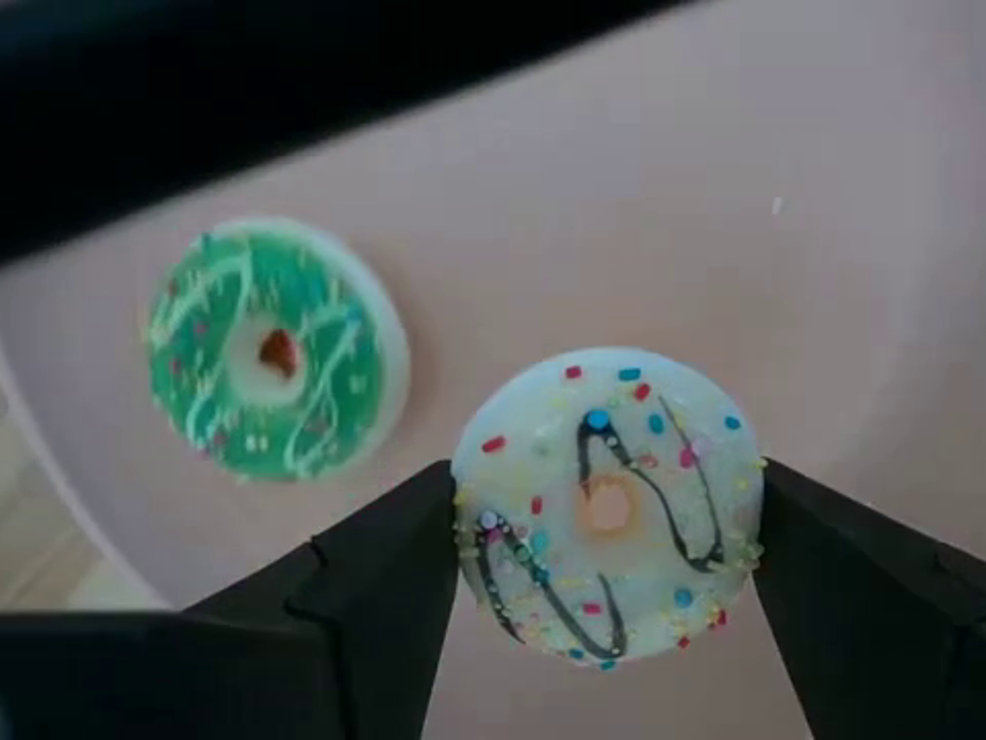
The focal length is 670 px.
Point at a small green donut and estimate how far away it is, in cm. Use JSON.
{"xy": [276, 336], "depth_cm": 12.0}
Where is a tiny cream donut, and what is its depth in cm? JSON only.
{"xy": [609, 463], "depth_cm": 9.2}
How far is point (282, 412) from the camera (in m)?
0.124
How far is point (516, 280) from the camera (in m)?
0.121
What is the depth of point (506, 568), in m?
0.095
